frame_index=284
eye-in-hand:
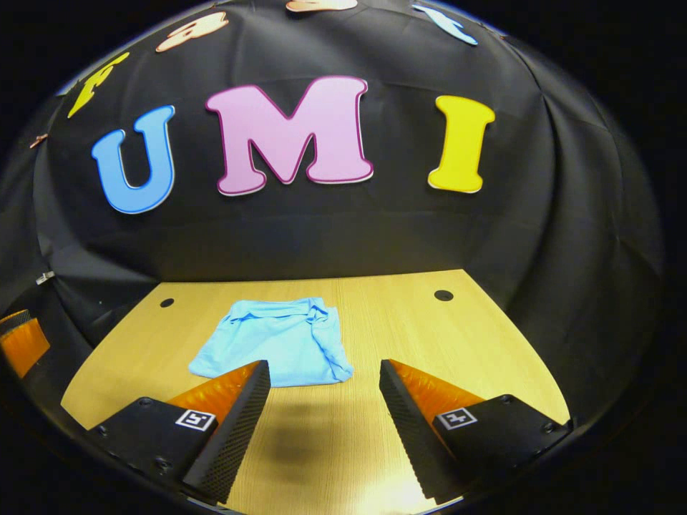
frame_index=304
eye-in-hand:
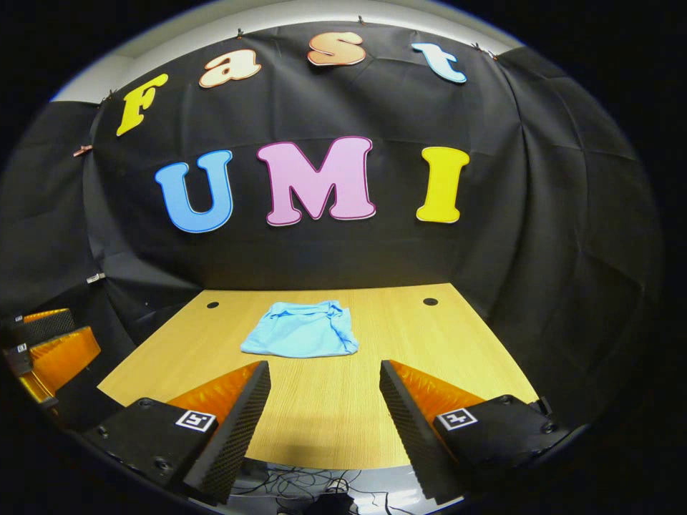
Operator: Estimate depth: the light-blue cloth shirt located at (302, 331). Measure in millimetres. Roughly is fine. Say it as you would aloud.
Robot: six hundred twenty-one millimetres
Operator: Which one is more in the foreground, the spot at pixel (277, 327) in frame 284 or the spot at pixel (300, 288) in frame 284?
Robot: the spot at pixel (277, 327) in frame 284
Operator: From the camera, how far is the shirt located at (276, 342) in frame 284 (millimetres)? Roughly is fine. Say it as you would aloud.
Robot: four hundred twenty millimetres
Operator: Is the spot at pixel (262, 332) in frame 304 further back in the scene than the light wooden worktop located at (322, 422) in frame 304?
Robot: yep
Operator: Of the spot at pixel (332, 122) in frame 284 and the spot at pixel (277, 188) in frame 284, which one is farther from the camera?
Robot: the spot at pixel (277, 188) in frame 284
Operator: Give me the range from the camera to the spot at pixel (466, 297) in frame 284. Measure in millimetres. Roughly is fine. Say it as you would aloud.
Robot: five hundred thirty-six millimetres
